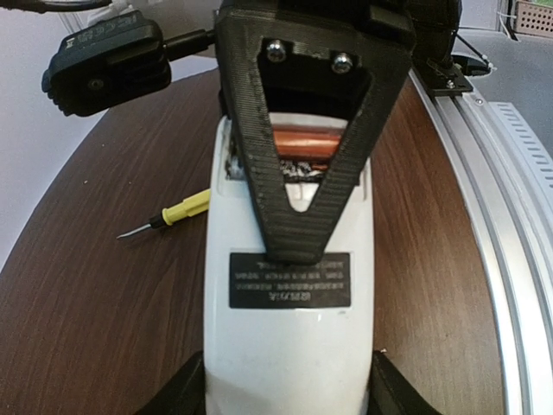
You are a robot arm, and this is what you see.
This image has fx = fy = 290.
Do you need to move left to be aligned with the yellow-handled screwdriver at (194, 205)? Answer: Yes.
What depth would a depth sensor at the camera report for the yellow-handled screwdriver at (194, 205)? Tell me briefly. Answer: Looks like 28.7 cm.
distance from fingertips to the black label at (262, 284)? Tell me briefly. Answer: 3.5 cm away.
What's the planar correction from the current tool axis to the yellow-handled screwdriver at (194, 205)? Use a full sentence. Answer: Move the gripper 9.3 cm to the left and 2.1 cm down.
